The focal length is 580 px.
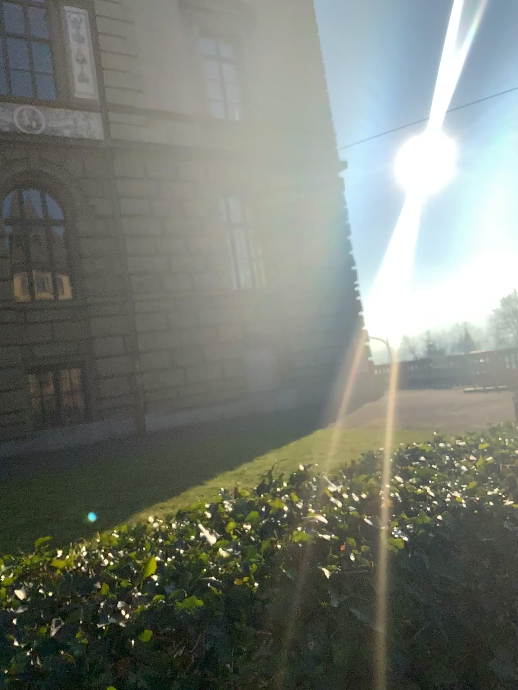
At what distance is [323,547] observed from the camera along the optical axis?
151 centimetres

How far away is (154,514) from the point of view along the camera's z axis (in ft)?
5.85

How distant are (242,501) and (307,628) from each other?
0.56 metres

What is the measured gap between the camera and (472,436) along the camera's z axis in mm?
2350

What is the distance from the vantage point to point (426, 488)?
1847 millimetres

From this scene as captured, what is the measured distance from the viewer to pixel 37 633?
1.15 m

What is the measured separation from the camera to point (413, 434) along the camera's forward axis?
2496 mm

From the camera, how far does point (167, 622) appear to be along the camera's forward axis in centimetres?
123

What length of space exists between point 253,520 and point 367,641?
454 millimetres

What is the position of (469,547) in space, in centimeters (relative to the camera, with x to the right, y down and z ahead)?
(58, 58, 160)

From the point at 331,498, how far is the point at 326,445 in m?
0.73

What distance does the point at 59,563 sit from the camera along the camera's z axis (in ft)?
4.74

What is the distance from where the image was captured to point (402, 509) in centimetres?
171

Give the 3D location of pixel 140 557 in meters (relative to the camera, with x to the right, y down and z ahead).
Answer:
(-0.29, 0.55, 1.45)

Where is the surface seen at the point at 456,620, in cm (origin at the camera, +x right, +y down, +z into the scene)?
(49, 70, 144)

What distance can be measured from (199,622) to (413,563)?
0.58 m
